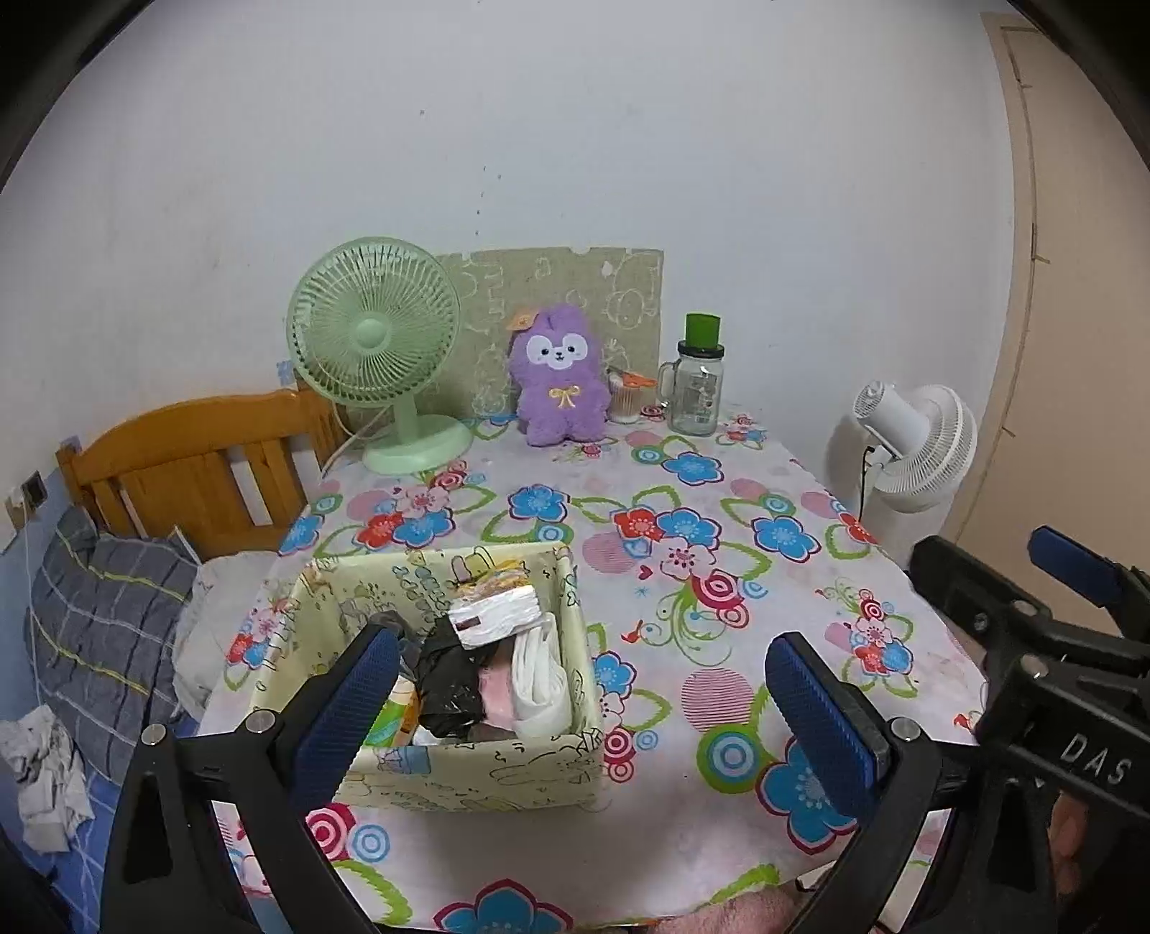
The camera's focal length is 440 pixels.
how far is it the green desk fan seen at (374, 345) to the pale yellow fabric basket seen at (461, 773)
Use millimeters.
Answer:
about 443 millimeters
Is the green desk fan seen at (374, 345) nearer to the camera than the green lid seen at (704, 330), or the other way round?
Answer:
the green desk fan
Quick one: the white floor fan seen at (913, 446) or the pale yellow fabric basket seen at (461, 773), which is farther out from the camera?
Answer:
the white floor fan
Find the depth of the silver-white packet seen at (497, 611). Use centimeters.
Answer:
about 23 centimeters
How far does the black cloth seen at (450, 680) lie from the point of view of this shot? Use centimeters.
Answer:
about 24 centimeters
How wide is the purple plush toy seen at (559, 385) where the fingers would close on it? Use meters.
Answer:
about 0.12 meters
